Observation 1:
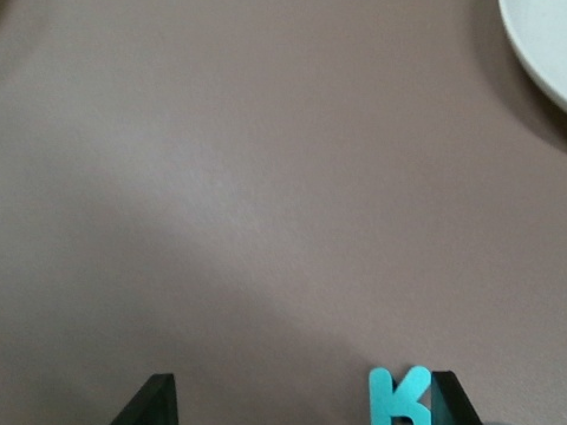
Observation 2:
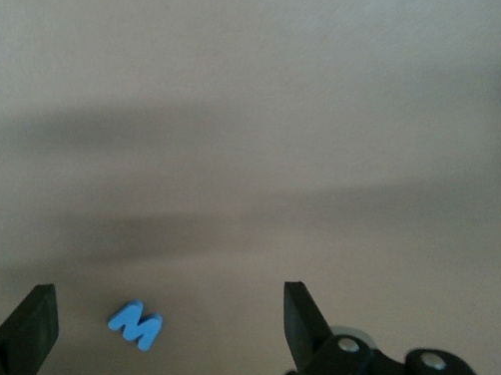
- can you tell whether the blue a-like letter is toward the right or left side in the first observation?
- right
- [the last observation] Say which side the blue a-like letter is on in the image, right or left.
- left
